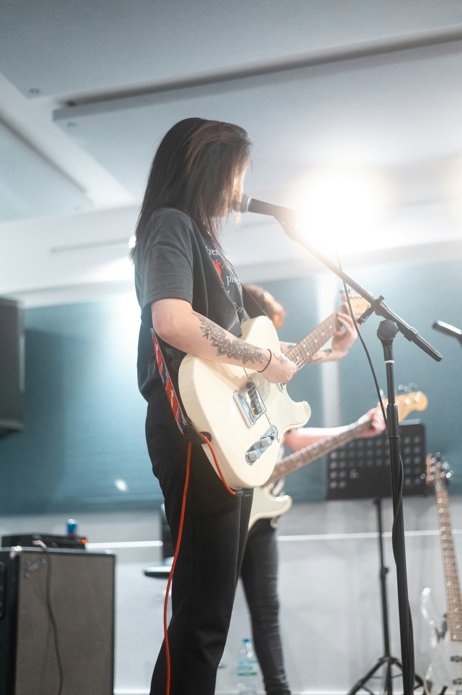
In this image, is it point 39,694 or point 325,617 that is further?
point 325,617

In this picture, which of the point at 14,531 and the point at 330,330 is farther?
the point at 14,531

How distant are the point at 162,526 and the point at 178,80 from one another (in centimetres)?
223

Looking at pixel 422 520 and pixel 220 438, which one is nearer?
pixel 220 438

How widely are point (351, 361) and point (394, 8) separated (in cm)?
176

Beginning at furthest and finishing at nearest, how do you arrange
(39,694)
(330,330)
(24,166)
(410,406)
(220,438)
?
(24,166), (410,406), (39,694), (330,330), (220,438)

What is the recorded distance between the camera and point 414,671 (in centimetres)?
238

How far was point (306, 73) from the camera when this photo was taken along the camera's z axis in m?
2.62

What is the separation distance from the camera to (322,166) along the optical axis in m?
3.42

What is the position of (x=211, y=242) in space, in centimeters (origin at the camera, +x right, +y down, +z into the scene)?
(-5, -26, 153)

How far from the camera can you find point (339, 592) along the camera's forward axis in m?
3.14

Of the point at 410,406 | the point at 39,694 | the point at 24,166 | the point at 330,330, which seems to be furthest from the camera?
the point at 24,166

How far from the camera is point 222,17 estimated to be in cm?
227

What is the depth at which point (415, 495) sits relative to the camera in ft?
9.66

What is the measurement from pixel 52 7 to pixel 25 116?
0.97 metres

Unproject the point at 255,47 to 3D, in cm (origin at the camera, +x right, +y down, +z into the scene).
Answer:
(10, -119, 245)

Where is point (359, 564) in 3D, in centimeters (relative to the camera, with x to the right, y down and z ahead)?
(66, 111, 315)

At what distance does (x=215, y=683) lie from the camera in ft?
4.07

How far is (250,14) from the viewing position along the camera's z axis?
2.26 metres

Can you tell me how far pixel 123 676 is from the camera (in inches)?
131

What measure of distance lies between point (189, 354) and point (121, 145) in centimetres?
211

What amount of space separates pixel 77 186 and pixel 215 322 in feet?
8.46

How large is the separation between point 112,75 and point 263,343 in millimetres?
1619
